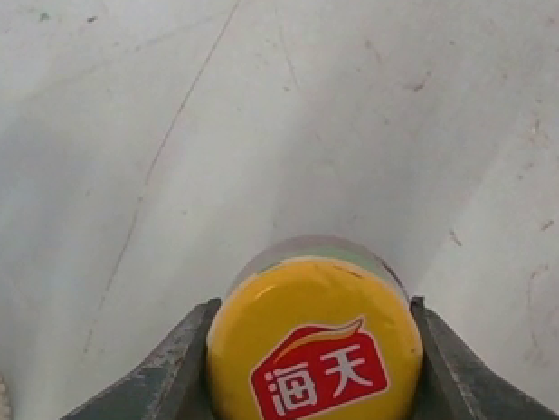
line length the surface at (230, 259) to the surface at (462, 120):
0.11 meters
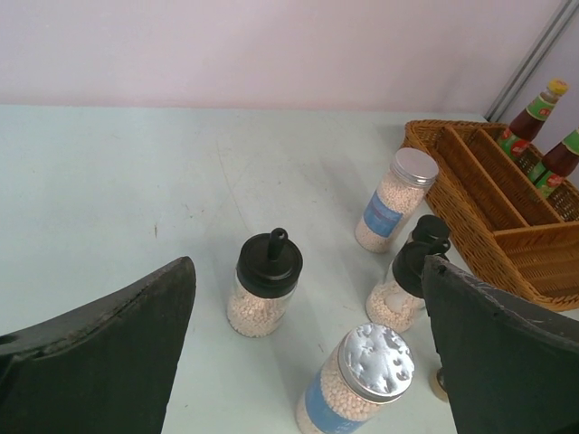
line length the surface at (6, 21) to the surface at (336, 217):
0.51 meters
